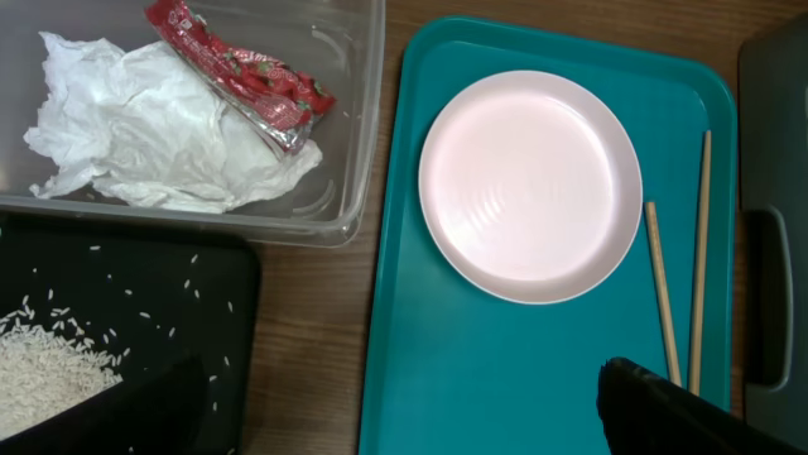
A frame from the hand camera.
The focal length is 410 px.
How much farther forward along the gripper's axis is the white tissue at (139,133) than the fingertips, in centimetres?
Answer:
Around 20.7 centimetres
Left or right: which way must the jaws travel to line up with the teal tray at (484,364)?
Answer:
Right
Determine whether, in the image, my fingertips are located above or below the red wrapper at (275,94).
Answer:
Below
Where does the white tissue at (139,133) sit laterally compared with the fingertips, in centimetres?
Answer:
Left 18.1 centimetres
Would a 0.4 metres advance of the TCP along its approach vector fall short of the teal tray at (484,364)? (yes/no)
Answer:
No
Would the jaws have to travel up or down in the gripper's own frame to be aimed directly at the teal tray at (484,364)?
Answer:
Down
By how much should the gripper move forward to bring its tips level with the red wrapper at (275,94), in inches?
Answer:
Around 9.0 inches
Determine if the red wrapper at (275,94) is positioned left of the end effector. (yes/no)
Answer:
Yes
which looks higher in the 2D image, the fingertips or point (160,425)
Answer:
The fingertips
